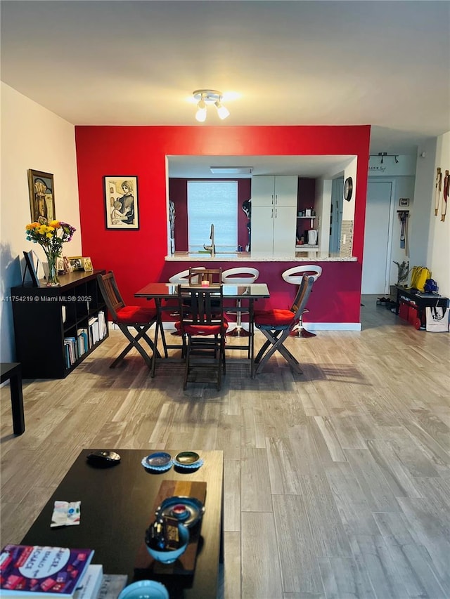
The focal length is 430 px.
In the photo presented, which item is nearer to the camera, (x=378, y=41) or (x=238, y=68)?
(x=378, y=41)

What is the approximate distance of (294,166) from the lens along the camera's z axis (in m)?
6.52

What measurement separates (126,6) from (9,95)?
1.93 meters

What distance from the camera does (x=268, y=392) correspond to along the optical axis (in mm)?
3615

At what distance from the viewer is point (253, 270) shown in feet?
17.4

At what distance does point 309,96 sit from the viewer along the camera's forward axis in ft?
12.8

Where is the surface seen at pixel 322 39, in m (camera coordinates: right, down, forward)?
(0.61, -1.63, 2.66)

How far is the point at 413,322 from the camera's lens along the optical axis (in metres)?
5.92

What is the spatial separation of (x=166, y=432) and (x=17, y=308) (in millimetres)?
1823

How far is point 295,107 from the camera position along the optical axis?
427 cm

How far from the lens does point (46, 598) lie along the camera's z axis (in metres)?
1.11

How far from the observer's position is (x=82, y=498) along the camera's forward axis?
5.41 ft

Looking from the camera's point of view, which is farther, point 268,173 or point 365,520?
point 268,173

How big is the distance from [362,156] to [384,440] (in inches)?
144

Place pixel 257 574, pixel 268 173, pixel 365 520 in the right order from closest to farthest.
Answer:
pixel 257 574, pixel 365 520, pixel 268 173

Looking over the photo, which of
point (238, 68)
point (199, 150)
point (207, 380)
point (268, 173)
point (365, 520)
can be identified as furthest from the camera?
point (268, 173)

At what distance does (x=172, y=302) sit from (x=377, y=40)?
326 centimetres

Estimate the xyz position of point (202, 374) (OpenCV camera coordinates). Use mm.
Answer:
(-208, 705, 3988)

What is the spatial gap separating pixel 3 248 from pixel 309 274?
3.57m

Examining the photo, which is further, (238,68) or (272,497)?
(238,68)

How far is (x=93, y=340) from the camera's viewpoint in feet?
15.7

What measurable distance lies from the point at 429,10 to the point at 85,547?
298 centimetres

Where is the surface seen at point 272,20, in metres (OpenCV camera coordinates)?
(0.27, -1.58, 2.41)
